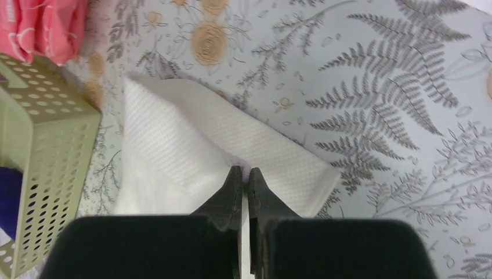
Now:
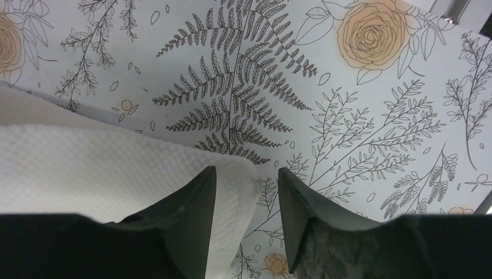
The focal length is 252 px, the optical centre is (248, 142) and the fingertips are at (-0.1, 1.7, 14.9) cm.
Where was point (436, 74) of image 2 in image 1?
out of view
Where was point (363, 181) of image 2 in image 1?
[479, 210]
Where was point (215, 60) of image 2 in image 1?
[366, 80]
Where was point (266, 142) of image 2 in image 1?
[391, 153]
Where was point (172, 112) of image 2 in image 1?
[318, 113]
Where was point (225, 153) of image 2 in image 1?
[351, 155]
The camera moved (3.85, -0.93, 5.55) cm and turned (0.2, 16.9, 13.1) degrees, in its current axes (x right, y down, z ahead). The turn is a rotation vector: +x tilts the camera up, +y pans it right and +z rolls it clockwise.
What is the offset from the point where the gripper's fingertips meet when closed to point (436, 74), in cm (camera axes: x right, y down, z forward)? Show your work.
Match in image 1: out of view, so can't triangulate
Estimated depth ≈ 14.9 cm
Right of the camera = (x - centre x) · depth / focal length = (436 - 248) · 14.9 / 252 = 11.1 cm
Down from the camera = (y - centre y) · depth / focal length = (74 - 142) · 14.9 / 252 = -4.0 cm
Offset = (right, down, depth) - fingertips = (11.1, -4.0, 14.9) - (-0.1, 1.7, 14.9) = (11.2, -5.7, 0.0) cm
Would the fingertips close on that exact spot? no
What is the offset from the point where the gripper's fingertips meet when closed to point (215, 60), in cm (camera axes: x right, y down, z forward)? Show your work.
Match in image 1: (366, 80)
Lens distortion: small
Corrected for the turn = (366, 80) rotated by (-0.2, -16.9, -13.1) degrees = (270, 71)
Parallax in x = 270 - 215 = 55 px
Pixels from centre = 270 - 248 = 22 px
Depth = (focal length · move right - pixels from centre · move ahead) / parallax = (252 · 3.85 - 22 · 5.55) / 55 = (970.2 - 122.1) / 55 = 848.1 / 55 = 15.4 cm
Right of the camera = (x - centre x) · depth / focal length = (215 - 248) · 15.4 / 252 = -2.0 cm
Down from the camera = (y - centre y) · depth / focal length = (60 - 142) · 15.4 / 252 = -5.0 cm
Offset = (right, down, depth) - fingertips = (-2.0, -5.0, 15.4) - (-0.1, 1.7, 14.9) = (-1.9, -6.7, 0.5) cm
Would the fingertips close on that exact spot? no
